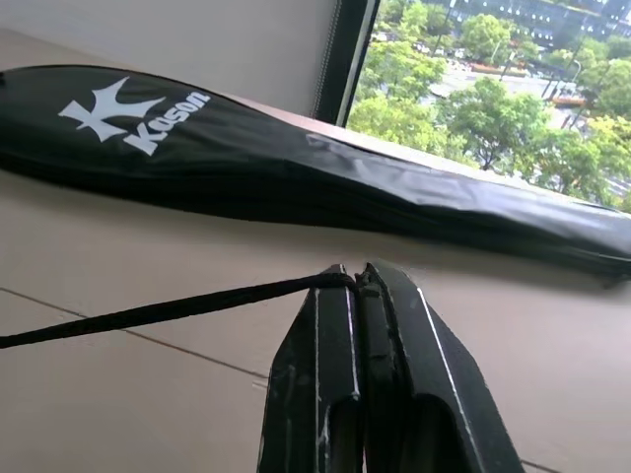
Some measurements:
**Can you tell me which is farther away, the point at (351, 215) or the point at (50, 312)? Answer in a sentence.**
Comparing how far the point at (351, 215) and the point at (50, 312) are from the camera, the farther is the point at (351, 215).

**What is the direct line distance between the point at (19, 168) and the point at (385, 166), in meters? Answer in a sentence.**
The real-world distance between the point at (19, 168) and the point at (385, 166) is approximately 0.298 m.

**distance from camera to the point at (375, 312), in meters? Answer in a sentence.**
The distance between the camera and the point at (375, 312) comes out to 0.074 m.

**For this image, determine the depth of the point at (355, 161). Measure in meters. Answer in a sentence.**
Measured from the camera, the point at (355, 161) is 0.360 m away.

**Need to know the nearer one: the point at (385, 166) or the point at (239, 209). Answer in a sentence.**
Measured from the camera, the closer of the point at (385, 166) and the point at (239, 209) is the point at (239, 209).

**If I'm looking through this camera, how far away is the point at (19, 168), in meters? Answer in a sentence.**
The point at (19, 168) lies at roughly 0.286 m from the camera.

